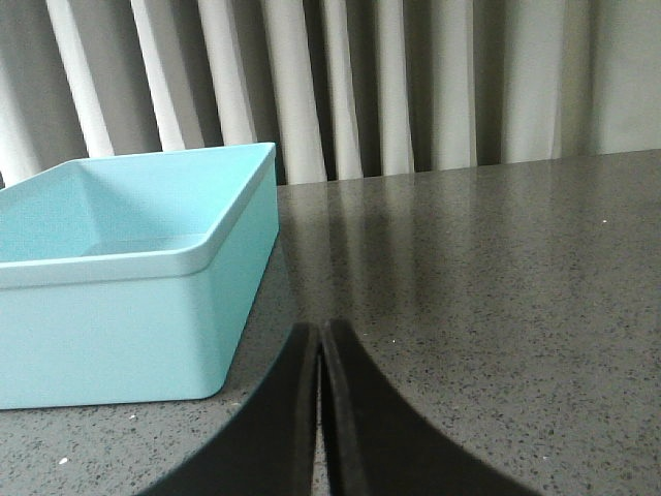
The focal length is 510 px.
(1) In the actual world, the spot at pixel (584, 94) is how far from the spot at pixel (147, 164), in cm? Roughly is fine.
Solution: ~61cm
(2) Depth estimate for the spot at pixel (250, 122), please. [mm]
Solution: 767mm from the camera.
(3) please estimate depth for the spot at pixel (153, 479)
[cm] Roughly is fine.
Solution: Roughly 27cm from the viewpoint.
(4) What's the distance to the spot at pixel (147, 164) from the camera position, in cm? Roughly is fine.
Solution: Its depth is about 57cm.
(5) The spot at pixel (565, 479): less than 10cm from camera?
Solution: No.
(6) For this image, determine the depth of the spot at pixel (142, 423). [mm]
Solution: I'd say 306mm.
